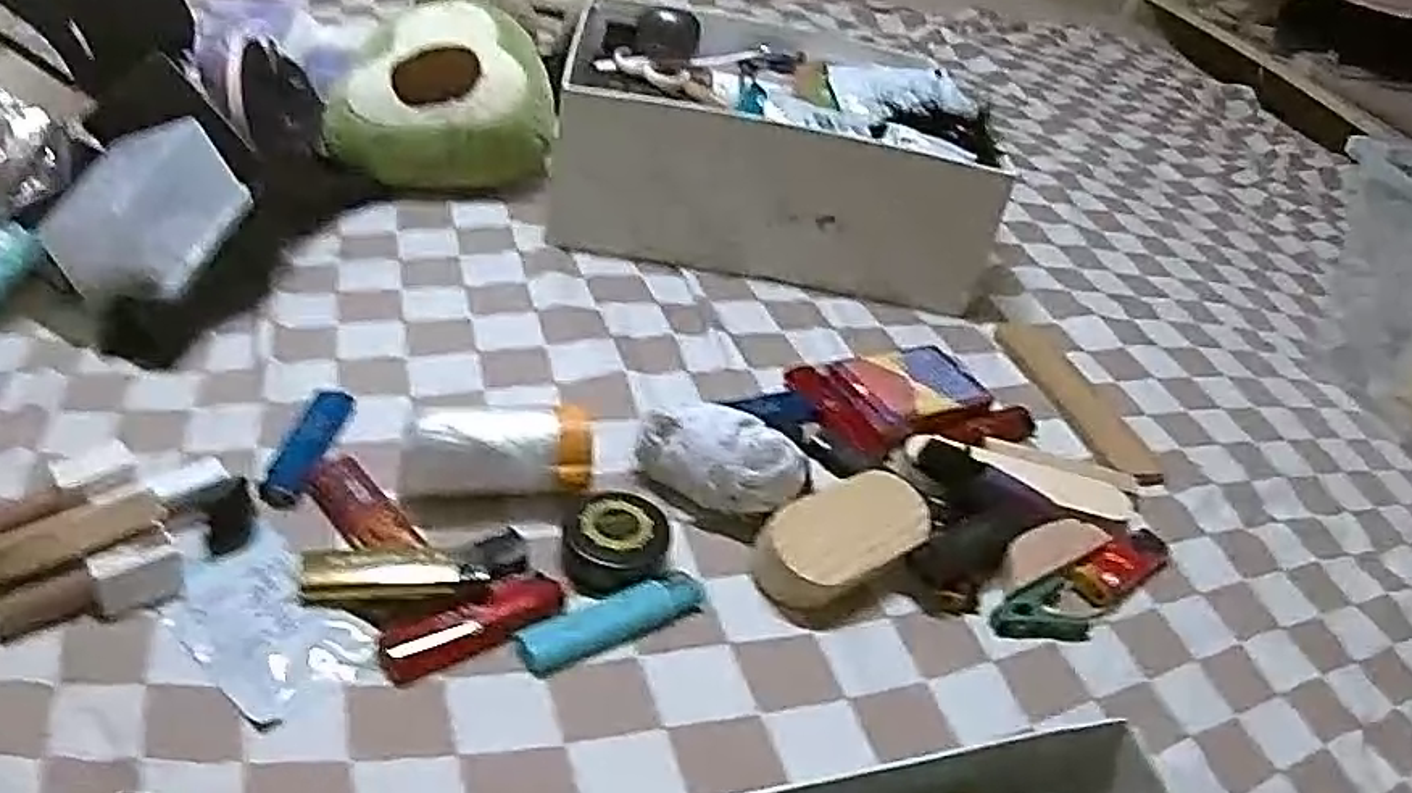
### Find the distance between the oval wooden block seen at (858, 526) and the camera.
~43.7 cm

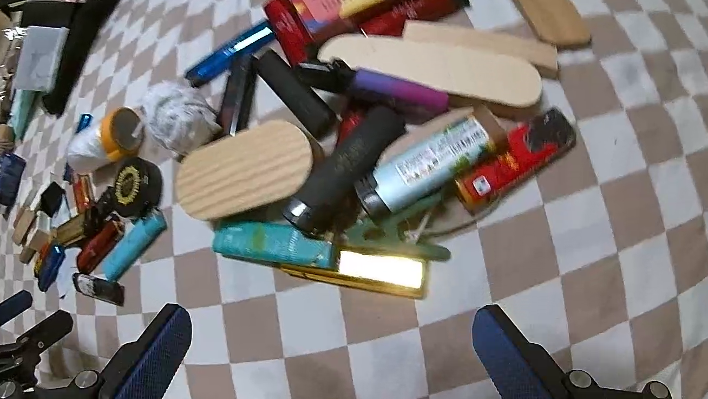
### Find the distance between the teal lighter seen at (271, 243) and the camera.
~18.1 cm

